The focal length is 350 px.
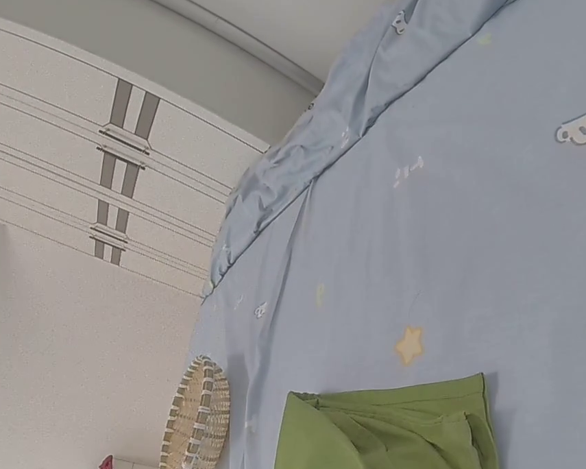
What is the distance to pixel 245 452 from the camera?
1.533 feet

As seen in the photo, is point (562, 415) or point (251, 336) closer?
point (562, 415)

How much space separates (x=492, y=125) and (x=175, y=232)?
6.326ft

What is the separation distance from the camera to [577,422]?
0.427ft

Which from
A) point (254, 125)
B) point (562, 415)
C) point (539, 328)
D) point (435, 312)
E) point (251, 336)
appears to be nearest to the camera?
point (562, 415)

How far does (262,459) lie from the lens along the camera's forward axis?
0.420m

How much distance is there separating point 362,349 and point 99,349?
291.8 centimetres

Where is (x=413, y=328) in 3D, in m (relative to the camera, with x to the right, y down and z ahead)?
(0.104, 0.080, 0.290)

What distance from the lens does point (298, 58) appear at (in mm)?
1718

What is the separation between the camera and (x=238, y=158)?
62.06 inches

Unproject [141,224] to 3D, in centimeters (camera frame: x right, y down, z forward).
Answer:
(-85.8, -8.5, 206.1)

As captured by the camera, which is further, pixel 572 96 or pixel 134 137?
pixel 134 137

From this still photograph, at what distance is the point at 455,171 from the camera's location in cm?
35.4

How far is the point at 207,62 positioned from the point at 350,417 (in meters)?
1.617

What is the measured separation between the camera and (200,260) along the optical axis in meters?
2.265

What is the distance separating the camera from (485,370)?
203 millimetres

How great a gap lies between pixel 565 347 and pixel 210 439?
0.550m

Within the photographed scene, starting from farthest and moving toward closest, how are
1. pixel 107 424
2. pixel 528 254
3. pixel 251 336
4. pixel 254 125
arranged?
pixel 107 424 > pixel 254 125 > pixel 251 336 > pixel 528 254

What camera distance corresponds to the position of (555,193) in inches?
8.87

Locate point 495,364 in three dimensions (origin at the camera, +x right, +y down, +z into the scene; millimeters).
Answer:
(133, 81, 198)

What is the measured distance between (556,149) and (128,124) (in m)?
1.606

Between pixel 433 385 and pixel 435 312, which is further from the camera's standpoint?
pixel 435 312

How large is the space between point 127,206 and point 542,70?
1.997 m
